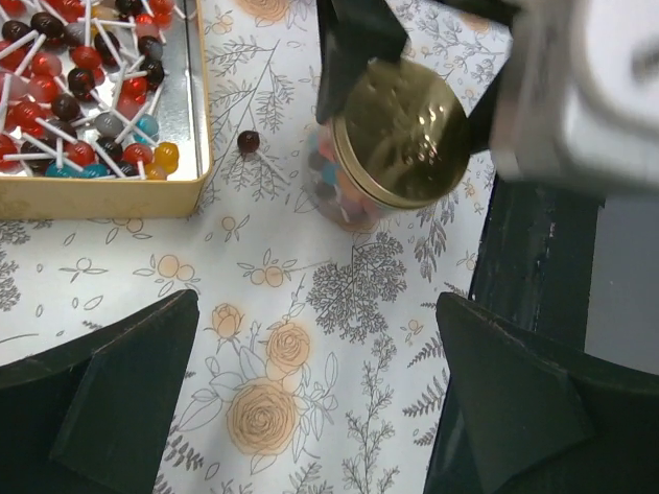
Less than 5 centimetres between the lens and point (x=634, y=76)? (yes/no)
no
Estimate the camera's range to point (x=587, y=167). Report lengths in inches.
3.5 inches
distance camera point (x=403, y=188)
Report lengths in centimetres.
21.6 centimetres
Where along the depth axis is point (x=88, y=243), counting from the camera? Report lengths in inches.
8.3 inches
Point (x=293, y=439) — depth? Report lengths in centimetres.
22.8 centimetres
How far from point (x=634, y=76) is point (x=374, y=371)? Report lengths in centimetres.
21.4 centimetres
